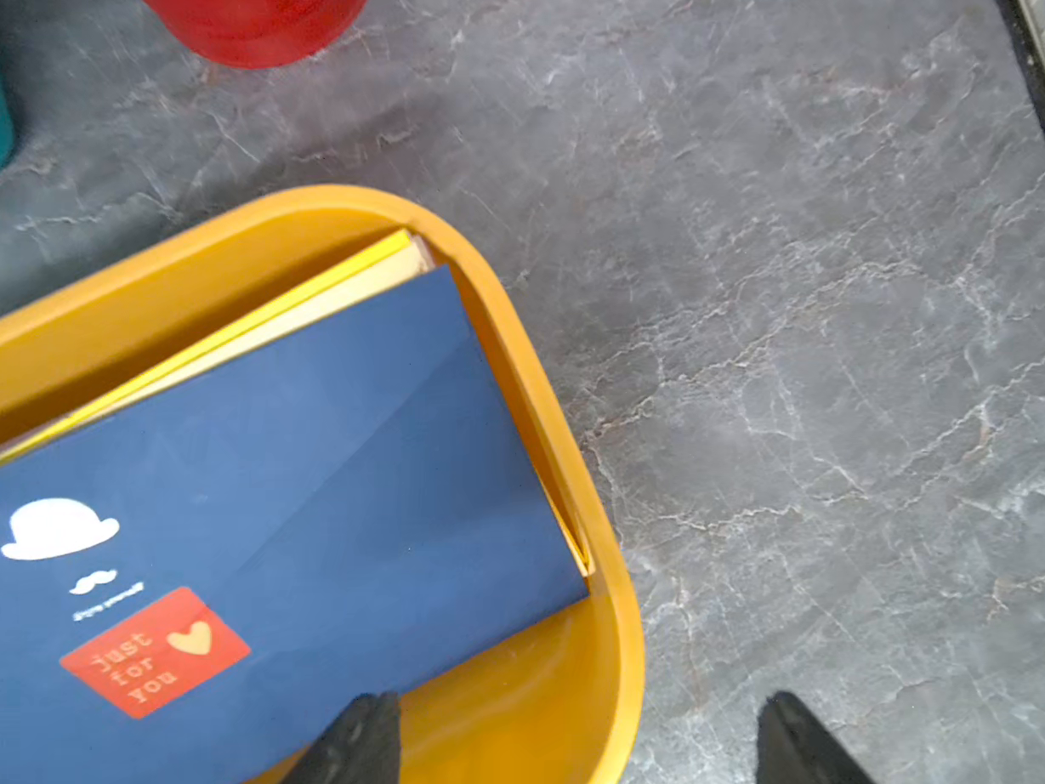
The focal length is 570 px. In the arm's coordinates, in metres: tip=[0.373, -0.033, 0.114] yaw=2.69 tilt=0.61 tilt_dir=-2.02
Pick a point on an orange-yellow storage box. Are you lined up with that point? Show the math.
Orange-yellow storage box: pixel (615, 579)
Going straight down, the gripper lands at: (579, 608)
Offset right in the image ≈ 0.008 m
Offset up in the image ≈ 0.016 m
Image right, in the arm's axes = (cos(yaw), sin(yaw)) = (cos(2.69), sin(2.69)) = (-0.900, 0.436)
Image up, in the arm's axes = (-sin(yaw), cos(yaw)) = (-0.436, -0.900)
Move = offset right × image right + offset up × image up = 0.008 × (-0.900, 0.436) + 0.016 × (-0.436, -0.900) = (-0.014, -0.011) m
Goal = tip + move = (0.373, -0.033) + (-0.014, -0.011) = (0.359, -0.044) m
Length of the move = √((-0.014)² + (-0.011)²) = 0.018 m
Lined up (within 0.02 m)? 0.018 < 0.02, so yes
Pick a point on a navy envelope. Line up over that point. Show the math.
Navy envelope: pixel (270, 474)
Going straight down, the gripper lands at: (579, 608)
Offset right in the image ≈ -0.078 m
Offset up in the image ≈ 0.038 m
Image right, in the arm's axes = (cos(yaw), sin(yaw)) = (cos(2.69), sin(2.69)) = (-0.900, 0.436)
Image up, in the arm's axes = (-sin(yaw), cos(yaw)) = (-0.436, -0.900)
Move = offset right × image right + offset up × image up = -0.078 × (-0.900, 0.436) + 0.038 × (-0.436, -0.900) = (0.054, -0.068) m
Goal = tip + move = (0.373, -0.033) + (0.054, -0.068) = (0.427, -0.101) m
Length of the move = √(0.054² + (-0.068)²) = 0.087 m
Lined up before the move (within 0.02 m)? 0.087 ≥ 0.02, so no
